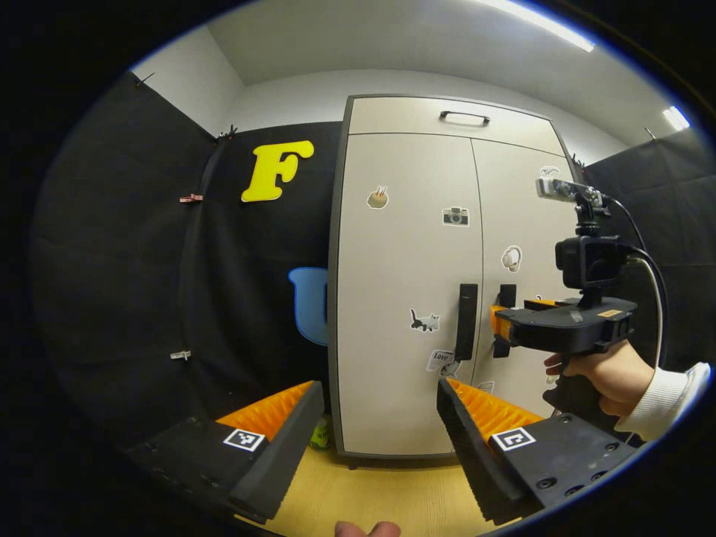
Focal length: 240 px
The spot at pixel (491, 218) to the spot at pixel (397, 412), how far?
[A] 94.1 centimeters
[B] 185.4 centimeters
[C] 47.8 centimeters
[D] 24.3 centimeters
C
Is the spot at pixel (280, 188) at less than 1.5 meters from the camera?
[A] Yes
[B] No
A
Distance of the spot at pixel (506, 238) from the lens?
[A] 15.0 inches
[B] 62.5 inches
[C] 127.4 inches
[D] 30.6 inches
A
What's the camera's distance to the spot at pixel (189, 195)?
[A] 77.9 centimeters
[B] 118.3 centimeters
A
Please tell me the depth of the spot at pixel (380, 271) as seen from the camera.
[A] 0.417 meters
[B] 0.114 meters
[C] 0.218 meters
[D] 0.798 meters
A
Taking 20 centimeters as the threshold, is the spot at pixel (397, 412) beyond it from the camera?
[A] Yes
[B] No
A
